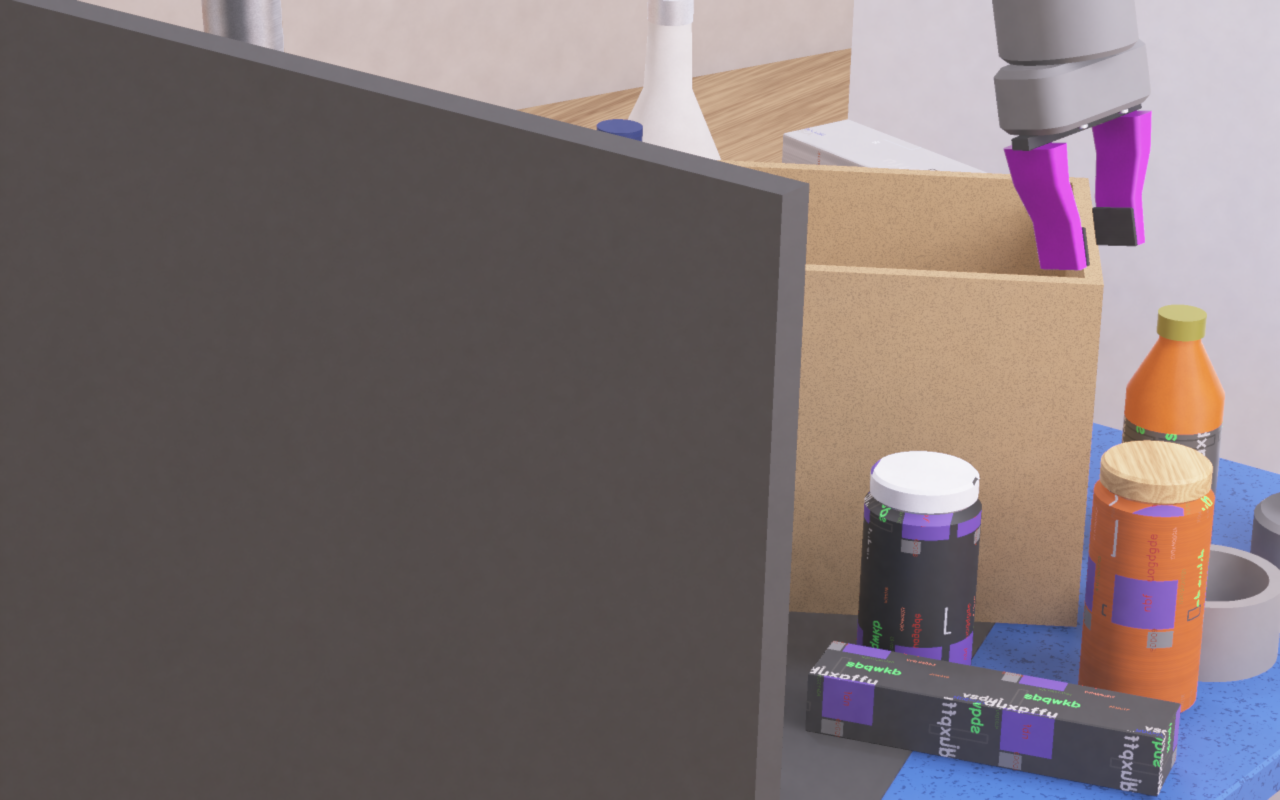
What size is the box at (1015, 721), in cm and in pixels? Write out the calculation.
Actual size: about 20.9 cm
Endpoints: (808, 684), (1176, 751)
Size in pixels = sqrt((1176 - 808)^2 + (751 - 684)^2) = 374 px
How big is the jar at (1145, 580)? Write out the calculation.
Actual size: about 14.5 cm
Endpoints: (1135, 694), (1159, 441)
Size in pixels = sqrt((1159 - 1135)^2 + (694 - 441)^2) = 254 px
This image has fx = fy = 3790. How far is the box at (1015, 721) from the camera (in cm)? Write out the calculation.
Distance = focal length * actual size / size in pixels = 3790 * 20.9 / 374 = 211.8 cm
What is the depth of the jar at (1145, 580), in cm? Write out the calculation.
Distance = focal length * actual size / size in pixels = 3790 * 14.5 / 254 = 216.4 cm
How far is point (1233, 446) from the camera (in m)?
2.676
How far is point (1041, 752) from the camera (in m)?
2.102
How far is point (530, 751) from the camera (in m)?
1.715
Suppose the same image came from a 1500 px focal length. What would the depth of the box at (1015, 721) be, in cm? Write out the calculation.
Distance = focal length * actual size / size in pixels = 1500 * 20.9 / 374 = 83.8 cm
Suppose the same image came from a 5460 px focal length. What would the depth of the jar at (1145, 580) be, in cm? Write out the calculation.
Distance = focal length * actual size / size in pixels = 5460 * 14.5 / 254 = 311.7 cm
